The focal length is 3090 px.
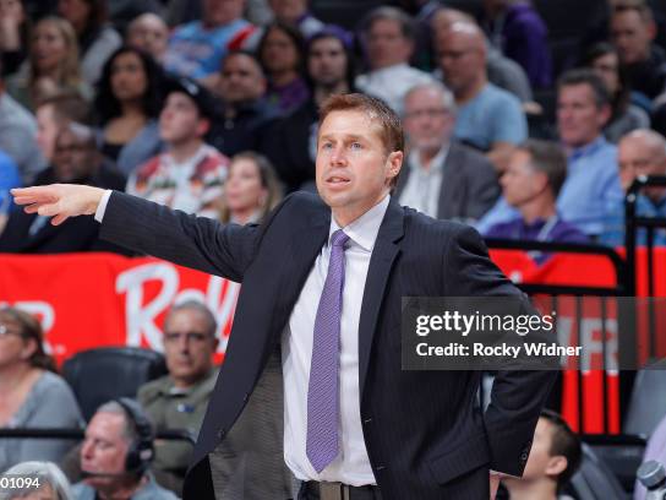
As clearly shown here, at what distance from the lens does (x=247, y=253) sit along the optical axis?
799cm

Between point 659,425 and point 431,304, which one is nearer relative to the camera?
point 431,304

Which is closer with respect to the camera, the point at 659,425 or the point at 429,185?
the point at 659,425

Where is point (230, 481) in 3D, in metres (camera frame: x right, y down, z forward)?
(-0.26, 0.59, 7.92)

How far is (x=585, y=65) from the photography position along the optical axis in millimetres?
21734

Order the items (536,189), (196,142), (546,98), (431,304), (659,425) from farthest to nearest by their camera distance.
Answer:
(546,98)
(196,142)
(536,189)
(659,425)
(431,304)

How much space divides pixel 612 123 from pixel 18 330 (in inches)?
233

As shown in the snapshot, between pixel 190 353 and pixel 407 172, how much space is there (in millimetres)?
3760

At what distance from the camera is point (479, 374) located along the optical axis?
786cm

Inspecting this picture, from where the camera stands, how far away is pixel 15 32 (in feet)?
81.1

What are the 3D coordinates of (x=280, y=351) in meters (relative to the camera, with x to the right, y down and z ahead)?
(-0.13, 0.26, 7.89)

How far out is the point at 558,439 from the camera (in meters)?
11.5

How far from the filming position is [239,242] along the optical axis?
802cm

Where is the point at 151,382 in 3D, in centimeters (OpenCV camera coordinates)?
(-89, 65, 1519)

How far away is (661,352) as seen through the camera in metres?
11.7

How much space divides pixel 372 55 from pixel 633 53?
218cm

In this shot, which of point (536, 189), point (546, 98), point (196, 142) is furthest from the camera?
point (546, 98)

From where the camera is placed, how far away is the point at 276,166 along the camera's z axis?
20235 millimetres

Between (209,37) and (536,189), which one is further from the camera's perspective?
(209,37)

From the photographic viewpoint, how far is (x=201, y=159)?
1922 cm

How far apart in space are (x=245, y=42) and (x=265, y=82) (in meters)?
1.14

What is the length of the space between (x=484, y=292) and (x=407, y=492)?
0.57m

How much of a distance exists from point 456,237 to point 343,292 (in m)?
0.32
